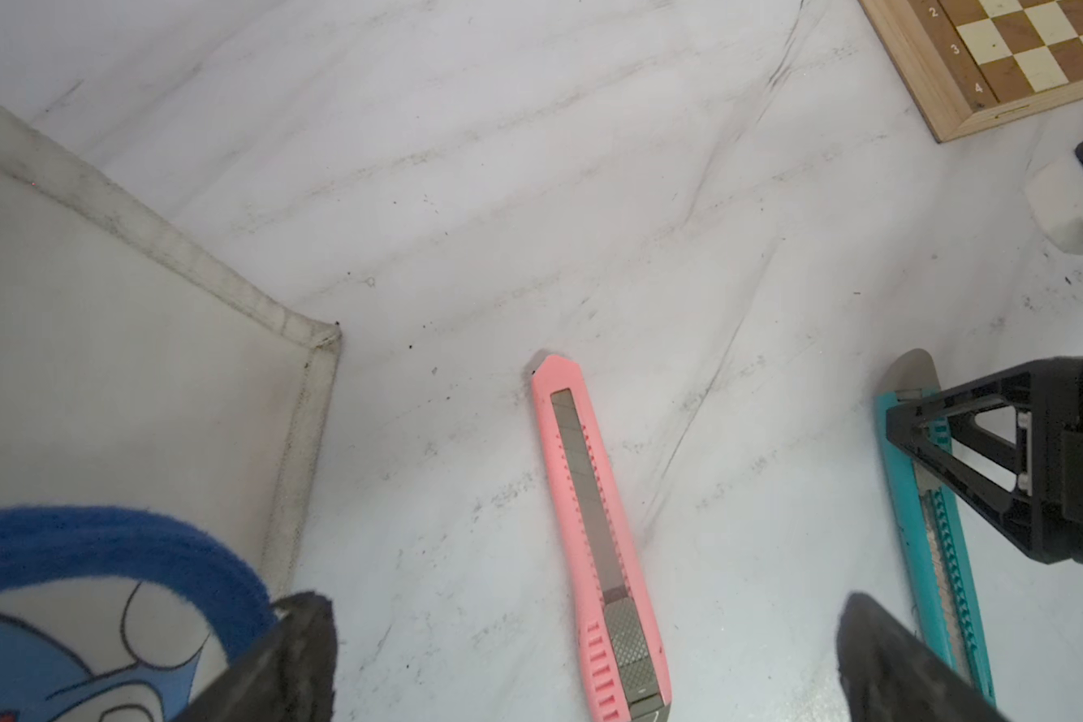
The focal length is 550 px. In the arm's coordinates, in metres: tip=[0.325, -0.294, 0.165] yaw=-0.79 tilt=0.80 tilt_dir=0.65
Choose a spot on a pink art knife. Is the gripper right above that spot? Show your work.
Pink art knife: pixel (598, 545)
Where the gripper would land: (546, 561)
Gap right in the picture: about 0.022 m
Gap up in the picture: about 0.006 m
Picture right, in the arm's axes = (cos(yaw), sin(yaw)) = (cos(-0.79), sin(-0.79)) = (0.704, -0.710)
Picture up, in the arm's axes = (-sin(yaw), cos(yaw)) = (0.710, 0.704)
Move = gap right * picture right + gap up * picture up = 0.022 * (0.704, -0.710) + 0.006 * (0.710, 0.704) = (0.020, -0.011) m
Target = tip + move = (0.325, -0.294) + (0.020, -0.011) = (0.345, -0.305) m
Length of the move = sqrt(0.020^2 + (-0.011)^2) = 0.023 m
Lined up (within 0.02 m)? 0.023 >= 0.02, so no
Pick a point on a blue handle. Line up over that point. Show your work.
Blue handle: pixel (30, 553)
Where the gripper would land: (546, 561)
Gap right in the picture: about -0.095 m
Gap up in the picture: about 0.012 m
Picture right, in the arm's axes = (cos(yaw), sin(yaw)) = (cos(-0.79), sin(-0.79)) = (0.704, -0.710)
Picture up, in the arm's axes = (-sin(yaw), cos(yaw)) = (0.710, 0.704)
Move = gap right * picture right + gap up * picture up = -0.095 * (0.704, -0.710) + 0.012 * (0.710, 0.704) = (-0.058, 0.076) m
Target = tip + move = (0.325, -0.294) + (-0.058, 0.076) = (0.267, -0.218) m
Length of the move = sqrt((-0.058)^2 + 0.076^2) = 0.096 m
Lined up before the move (within 0.02 m)? 0.096 >= 0.02, so no
